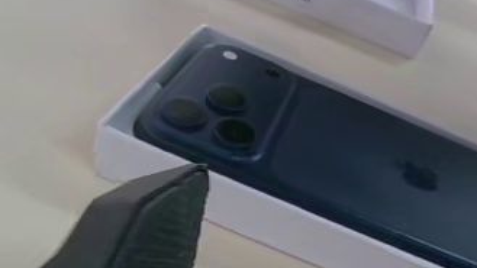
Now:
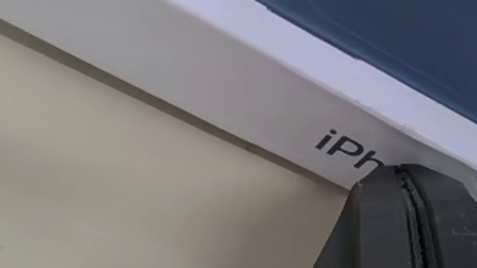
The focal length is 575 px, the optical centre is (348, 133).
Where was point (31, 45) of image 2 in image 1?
out of view
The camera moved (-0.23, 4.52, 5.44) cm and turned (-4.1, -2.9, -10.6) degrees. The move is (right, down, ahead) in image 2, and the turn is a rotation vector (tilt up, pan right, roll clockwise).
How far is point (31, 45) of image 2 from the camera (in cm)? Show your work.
In image 1: out of view, so can't triangulate
Estimated depth ≈ 9.9 cm
